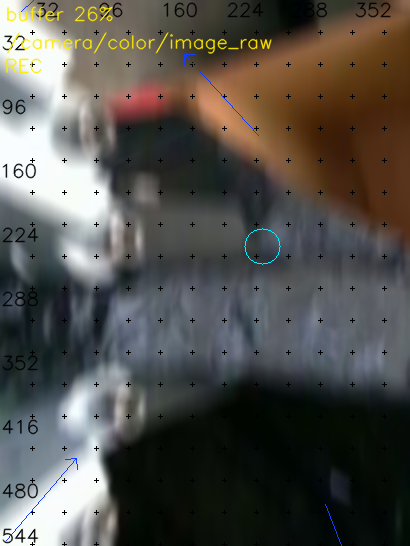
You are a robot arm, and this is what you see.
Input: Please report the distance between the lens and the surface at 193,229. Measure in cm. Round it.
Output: 11
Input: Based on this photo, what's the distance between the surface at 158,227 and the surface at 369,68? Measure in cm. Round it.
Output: 56
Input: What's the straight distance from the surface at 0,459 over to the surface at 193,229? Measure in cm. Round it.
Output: 5
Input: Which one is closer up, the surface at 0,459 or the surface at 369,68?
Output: surface at 0,459
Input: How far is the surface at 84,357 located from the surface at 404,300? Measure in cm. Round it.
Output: 6
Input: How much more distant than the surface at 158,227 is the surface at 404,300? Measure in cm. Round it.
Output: 2
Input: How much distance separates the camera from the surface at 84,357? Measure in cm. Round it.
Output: 9
